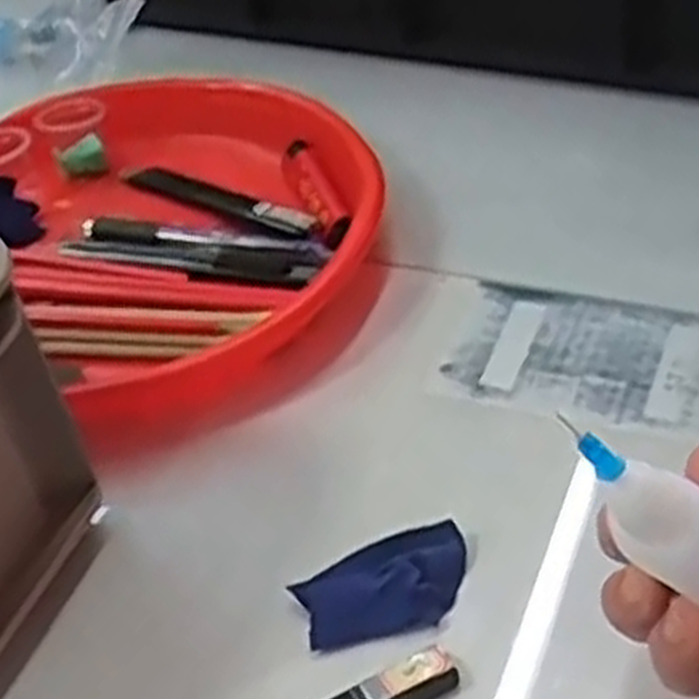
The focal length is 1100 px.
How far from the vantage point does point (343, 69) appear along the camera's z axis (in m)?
0.673

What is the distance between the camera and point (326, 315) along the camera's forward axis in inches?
19.51

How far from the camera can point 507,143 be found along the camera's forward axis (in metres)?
0.604

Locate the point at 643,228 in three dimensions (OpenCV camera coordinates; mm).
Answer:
(147, -60, 550)

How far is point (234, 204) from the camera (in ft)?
1.877

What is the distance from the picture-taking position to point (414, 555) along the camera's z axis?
15.23 inches

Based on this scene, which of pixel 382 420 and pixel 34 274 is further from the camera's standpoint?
pixel 34 274

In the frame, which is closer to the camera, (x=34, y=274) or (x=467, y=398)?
(x=467, y=398)

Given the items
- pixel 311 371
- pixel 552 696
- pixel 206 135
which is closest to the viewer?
pixel 552 696

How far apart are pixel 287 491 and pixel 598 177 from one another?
25.3 cm

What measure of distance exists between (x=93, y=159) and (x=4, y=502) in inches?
10.81

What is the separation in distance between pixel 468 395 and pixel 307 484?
81 mm

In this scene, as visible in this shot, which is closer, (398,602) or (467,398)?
(398,602)

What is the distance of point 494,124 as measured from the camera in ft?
1.987

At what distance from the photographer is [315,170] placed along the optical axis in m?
0.570

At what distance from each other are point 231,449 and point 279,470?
0.077 ft

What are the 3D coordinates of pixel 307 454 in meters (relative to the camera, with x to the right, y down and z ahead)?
(-0.017, 0.043, 0.447)

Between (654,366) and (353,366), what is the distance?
128mm

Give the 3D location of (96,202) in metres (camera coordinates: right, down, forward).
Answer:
(-0.139, -0.081, 0.614)

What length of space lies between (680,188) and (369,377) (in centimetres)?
19.1

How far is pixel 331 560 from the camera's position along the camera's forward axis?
1.330 ft

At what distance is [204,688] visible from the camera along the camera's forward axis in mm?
371

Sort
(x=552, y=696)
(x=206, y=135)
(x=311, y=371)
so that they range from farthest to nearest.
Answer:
1. (x=206, y=135)
2. (x=311, y=371)
3. (x=552, y=696)
